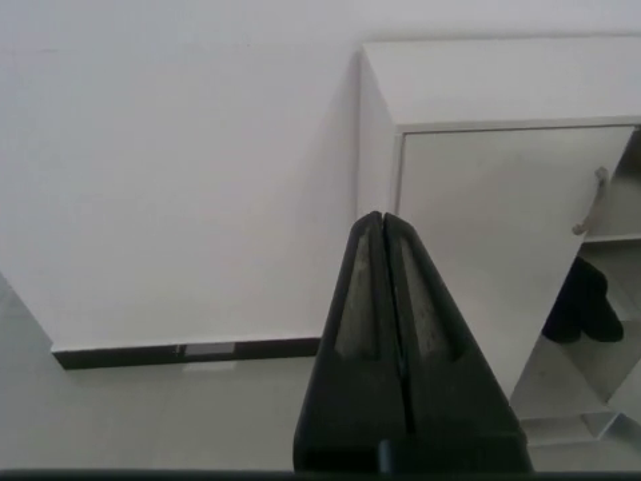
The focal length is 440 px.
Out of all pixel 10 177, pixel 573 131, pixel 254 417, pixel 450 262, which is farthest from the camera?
pixel 254 417

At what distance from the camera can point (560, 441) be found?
0.952 meters

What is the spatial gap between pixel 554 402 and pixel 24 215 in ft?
3.625

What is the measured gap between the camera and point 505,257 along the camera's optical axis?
0.580 m

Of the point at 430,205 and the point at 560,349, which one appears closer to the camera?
the point at 430,205

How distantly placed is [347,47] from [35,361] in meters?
1.077

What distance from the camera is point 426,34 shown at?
0.651 meters

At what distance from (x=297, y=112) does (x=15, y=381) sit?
0.973 meters

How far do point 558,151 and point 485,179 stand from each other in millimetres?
86

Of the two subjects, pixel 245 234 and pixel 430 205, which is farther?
pixel 245 234

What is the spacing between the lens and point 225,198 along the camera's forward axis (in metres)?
0.820

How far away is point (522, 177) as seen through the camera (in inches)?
19.61

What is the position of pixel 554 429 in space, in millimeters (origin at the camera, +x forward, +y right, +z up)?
(957, 537, -433)

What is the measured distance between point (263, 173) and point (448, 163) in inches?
15.43

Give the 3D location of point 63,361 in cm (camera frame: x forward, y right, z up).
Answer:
(109.1, -62.4, -29.5)

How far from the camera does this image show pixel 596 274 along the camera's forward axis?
78.8 cm

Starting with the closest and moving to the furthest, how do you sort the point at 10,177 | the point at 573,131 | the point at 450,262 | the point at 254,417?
the point at 573,131 < the point at 450,262 < the point at 10,177 < the point at 254,417

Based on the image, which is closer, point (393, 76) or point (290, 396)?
point (393, 76)

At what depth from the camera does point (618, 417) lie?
39.29 inches

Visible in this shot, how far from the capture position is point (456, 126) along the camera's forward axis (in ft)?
1.487

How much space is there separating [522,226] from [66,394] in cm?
108.4

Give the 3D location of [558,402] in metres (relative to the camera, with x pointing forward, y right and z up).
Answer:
(0.877, 0.500, -0.341)

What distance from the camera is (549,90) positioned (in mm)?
505
